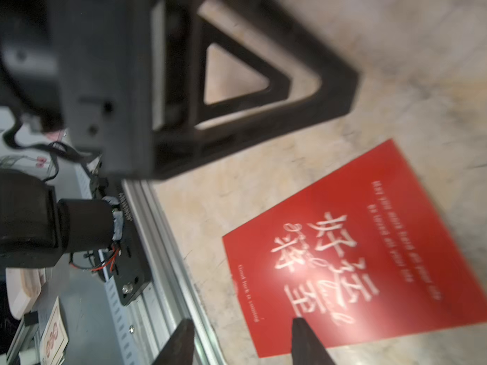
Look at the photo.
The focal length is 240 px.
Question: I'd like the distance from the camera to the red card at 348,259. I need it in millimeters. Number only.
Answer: 142

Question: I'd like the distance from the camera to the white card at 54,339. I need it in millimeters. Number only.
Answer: 469

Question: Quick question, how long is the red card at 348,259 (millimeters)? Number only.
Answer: 142

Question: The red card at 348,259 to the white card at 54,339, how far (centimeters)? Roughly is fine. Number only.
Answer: 59

